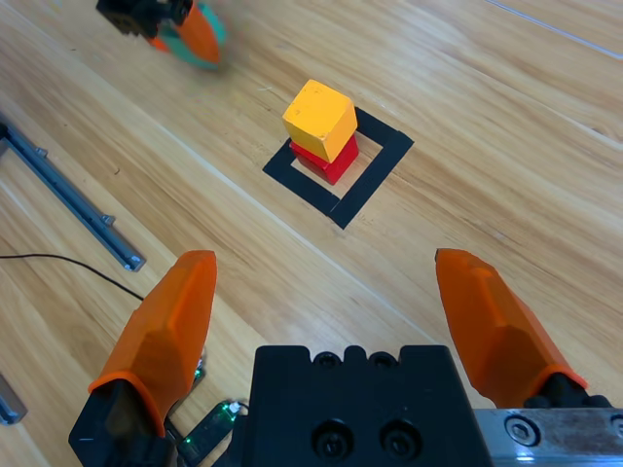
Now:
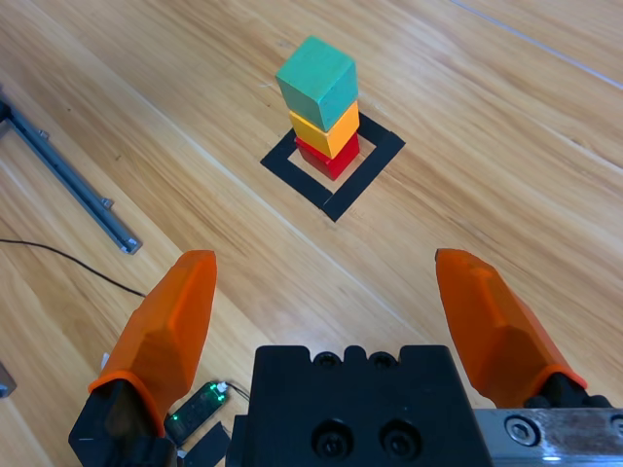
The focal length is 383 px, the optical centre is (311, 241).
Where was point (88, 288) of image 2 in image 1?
[93, 308]
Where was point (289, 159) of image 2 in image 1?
[292, 164]
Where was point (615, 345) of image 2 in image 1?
out of view
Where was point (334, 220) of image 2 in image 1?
[342, 227]
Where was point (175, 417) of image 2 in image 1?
[188, 440]
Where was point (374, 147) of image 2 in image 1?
[381, 148]
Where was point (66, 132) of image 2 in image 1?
[64, 148]
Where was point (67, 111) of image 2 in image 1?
[64, 126]
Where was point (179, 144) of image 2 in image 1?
[179, 155]
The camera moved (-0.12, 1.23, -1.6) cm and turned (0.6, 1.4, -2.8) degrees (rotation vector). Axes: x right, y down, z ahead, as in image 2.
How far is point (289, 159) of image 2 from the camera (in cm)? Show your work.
Same point in image 1: (292, 164)
Lens distortion: small
Corrected for the turn = (292, 164) rotated by (-0.6, -1.4, 2.8) degrees = (286, 167)
Disparity in y = 167 - 159 = 8 px, too small to triangulate
Depth by eye: about 38.2 cm
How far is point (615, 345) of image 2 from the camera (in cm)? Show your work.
Same point in image 1: out of view, so can't triangulate
Depth by eye: about 29.1 cm
